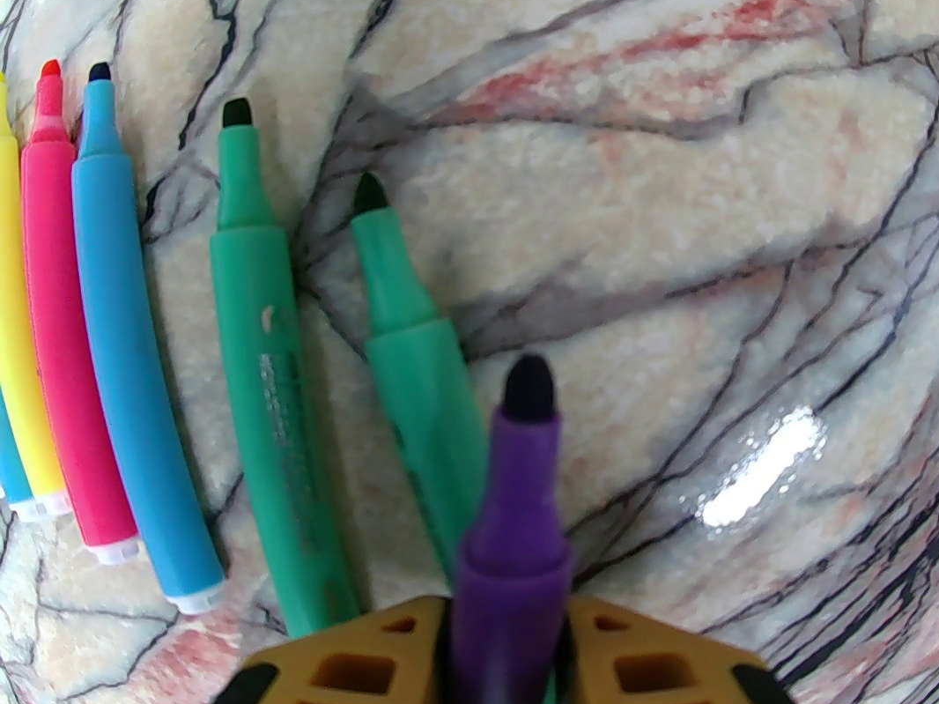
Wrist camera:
[INFO] fingertip-nearest of the blue pen at (111, 268), the yellow pen at (21, 387): the blue pen
[INFO] Image up/down needed from the tool axis for the purple felt-tip marker at (514, 556): up
